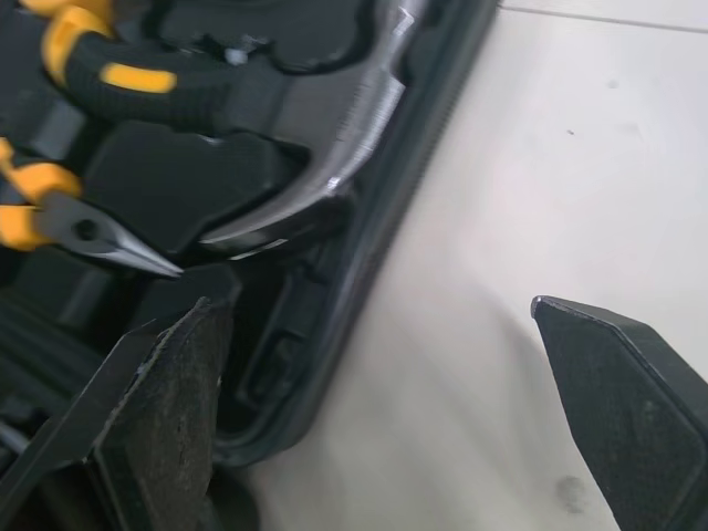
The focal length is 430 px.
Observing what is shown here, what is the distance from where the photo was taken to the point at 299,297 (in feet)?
0.426

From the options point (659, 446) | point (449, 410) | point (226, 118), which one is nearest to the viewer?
point (659, 446)

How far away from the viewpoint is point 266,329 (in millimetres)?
129

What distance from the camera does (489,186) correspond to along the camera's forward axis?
0.139 m

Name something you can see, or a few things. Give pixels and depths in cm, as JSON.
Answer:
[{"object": "hammer", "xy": [332, 166], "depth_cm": 13.2}]

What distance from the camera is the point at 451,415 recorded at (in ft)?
0.395

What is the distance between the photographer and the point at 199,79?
0.519ft

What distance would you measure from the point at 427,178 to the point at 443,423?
3.06 inches

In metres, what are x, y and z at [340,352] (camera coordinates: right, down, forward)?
(-0.004, 0.026, 0.131)

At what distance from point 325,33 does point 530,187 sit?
0.291 ft

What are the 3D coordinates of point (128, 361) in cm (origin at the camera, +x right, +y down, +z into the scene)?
(-3.4, 1.4, 6.4)

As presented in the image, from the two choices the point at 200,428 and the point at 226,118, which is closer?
the point at 200,428

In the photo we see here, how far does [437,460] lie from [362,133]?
0.318ft

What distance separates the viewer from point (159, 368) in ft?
0.209

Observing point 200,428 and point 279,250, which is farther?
point 279,250

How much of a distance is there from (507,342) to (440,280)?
2.6 centimetres

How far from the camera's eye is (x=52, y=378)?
13.8 cm

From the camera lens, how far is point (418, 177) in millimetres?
143
